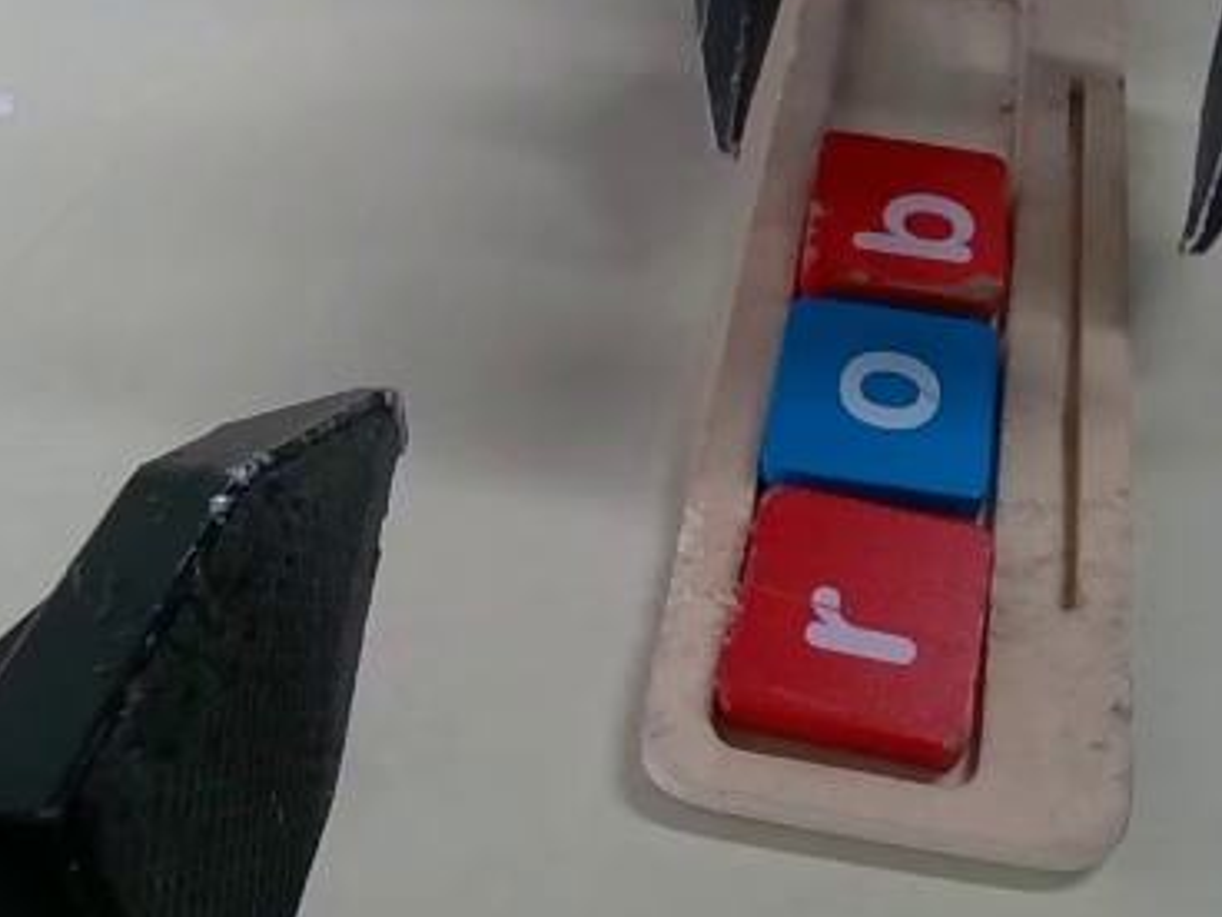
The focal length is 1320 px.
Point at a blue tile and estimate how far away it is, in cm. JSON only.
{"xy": [881, 407], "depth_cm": 17.6}
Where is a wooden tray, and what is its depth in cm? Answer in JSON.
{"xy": [1001, 64], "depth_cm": 23.2}
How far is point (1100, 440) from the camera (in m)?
0.177
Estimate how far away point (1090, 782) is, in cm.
14.8
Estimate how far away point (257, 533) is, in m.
0.075
